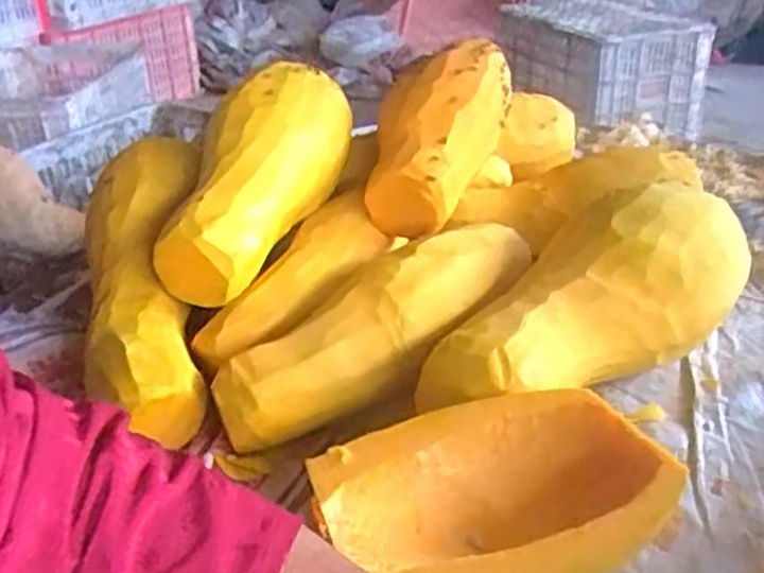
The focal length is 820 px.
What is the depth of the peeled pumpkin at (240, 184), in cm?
73.6
